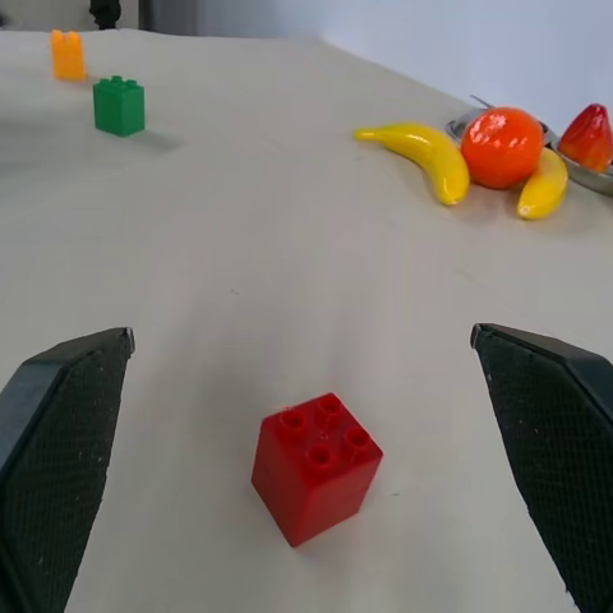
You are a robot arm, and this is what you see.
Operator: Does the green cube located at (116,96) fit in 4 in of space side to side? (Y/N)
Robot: Y
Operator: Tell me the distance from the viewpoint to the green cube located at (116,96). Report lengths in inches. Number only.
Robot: 16.8
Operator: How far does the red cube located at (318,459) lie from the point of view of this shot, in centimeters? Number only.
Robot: 17.1
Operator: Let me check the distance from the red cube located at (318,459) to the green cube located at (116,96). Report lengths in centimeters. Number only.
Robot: 37.8
